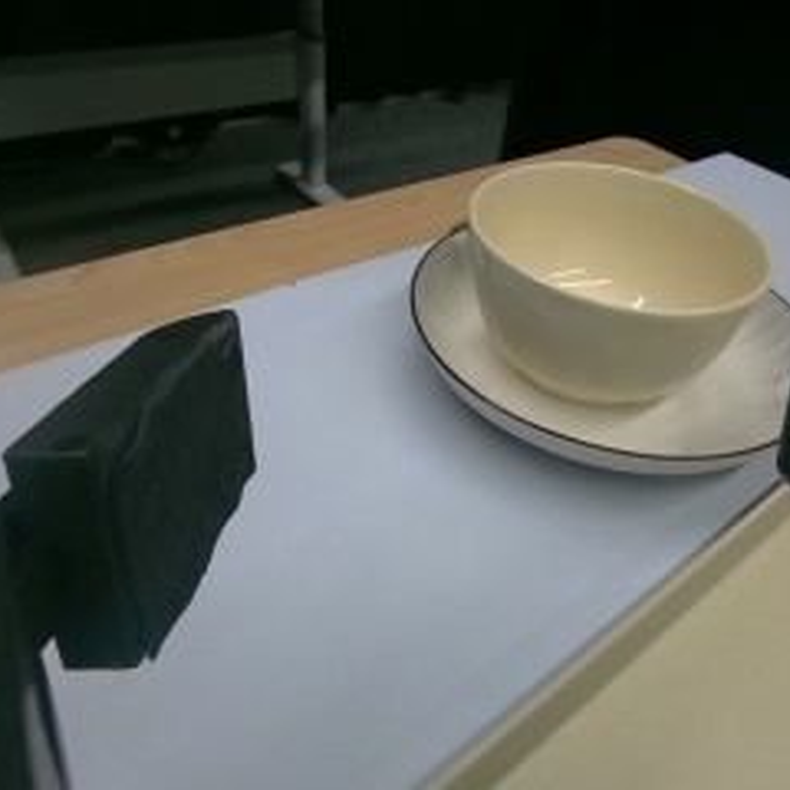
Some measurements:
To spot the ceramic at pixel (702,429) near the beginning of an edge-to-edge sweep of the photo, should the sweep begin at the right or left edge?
right
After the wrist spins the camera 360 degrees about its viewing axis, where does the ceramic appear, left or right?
right
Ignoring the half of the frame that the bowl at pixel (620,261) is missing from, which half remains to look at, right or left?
right
